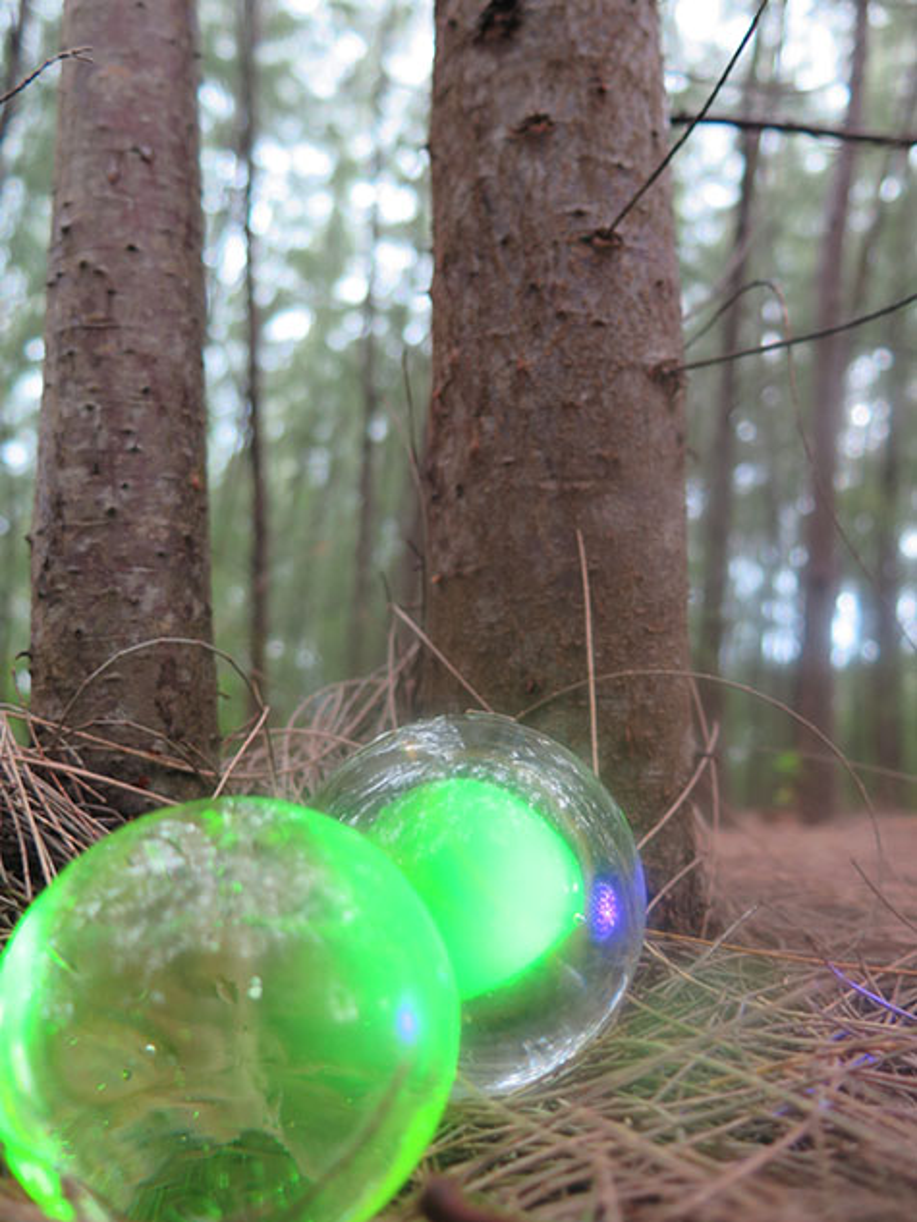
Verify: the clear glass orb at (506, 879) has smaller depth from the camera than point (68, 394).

Yes

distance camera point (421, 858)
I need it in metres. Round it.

0.25 metres

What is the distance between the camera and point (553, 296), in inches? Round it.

14 inches

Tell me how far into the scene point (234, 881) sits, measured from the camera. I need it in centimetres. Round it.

20 centimetres

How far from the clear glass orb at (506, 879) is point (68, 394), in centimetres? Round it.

22 centimetres

